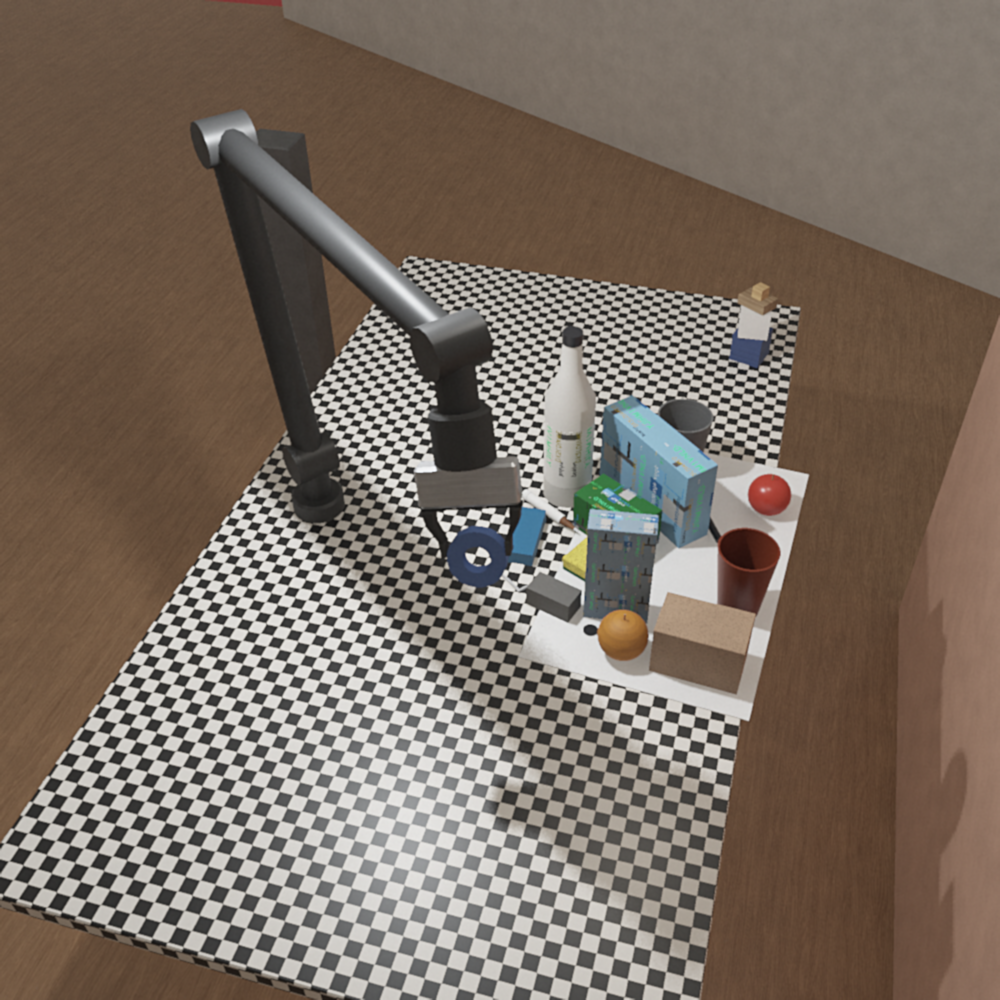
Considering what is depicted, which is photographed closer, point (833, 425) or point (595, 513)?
point (595, 513)

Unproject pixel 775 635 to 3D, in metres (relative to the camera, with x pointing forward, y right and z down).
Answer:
(2.519, 0.642, 0.316)

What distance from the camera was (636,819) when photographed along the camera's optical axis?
50.59 inches

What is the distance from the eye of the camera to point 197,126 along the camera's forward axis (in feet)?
4.49

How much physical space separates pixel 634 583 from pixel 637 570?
0.084ft

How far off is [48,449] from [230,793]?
6.755 feet

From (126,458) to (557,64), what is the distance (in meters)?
2.61

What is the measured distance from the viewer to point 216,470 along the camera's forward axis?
9.820 ft

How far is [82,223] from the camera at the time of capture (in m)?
4.08

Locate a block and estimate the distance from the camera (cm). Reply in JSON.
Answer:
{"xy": [757, 304], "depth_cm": 189.8}

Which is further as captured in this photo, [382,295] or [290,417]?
[290,417]

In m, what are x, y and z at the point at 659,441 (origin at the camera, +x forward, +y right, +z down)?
(1.590, 0.235, -0.086)

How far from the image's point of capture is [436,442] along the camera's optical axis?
1.16 m

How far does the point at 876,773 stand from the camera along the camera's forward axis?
2.24 meters

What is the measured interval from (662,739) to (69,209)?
365.6cm

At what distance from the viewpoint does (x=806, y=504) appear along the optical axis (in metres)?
2.85

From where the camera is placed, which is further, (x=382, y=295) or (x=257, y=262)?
(x=257, y=262)

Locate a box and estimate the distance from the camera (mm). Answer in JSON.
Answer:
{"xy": [701, 642], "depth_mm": 1378}

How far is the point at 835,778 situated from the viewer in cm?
222.9
